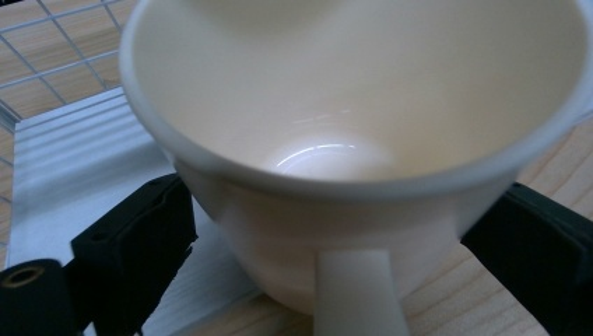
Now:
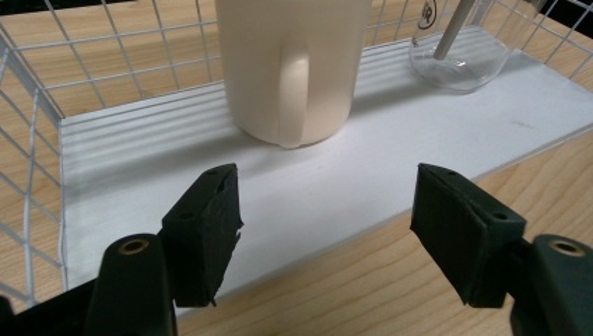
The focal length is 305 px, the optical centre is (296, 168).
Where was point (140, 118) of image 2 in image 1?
[100, 113]
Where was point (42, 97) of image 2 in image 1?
out of view
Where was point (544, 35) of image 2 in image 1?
out of view
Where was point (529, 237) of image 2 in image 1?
out of view
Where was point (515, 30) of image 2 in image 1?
out of view
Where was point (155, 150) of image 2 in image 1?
[113, 151]
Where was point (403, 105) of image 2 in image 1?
hidden
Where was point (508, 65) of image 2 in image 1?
out of view
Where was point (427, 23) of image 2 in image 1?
out of view
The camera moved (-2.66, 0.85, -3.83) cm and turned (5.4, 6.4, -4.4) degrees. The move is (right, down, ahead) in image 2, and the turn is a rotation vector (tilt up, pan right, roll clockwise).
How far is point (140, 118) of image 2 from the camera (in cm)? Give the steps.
Same point in image 1: (100, 113)
Lens distortion: small
Without the rotation = (100, 113) rotated by (-5.4, -6.4, 4.4) degrees = (56, 122)
Shift in x = 56 - 140 = -84 px
Pixels from centre = 56 - 296 = -240 px
Depth = (focal length * move right - pixels from centre * move ahead) / shift = (305 * (-2.66) - (-240) * (-3.83)) / (-84) = (-811.3 - 919.2) / (-84) = -1730.5 / (-84) = 20.6 cm
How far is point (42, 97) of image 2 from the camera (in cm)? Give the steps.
Same point in image 1: out of view, so can't triangulate
Estimated depth: about 19.0 cm
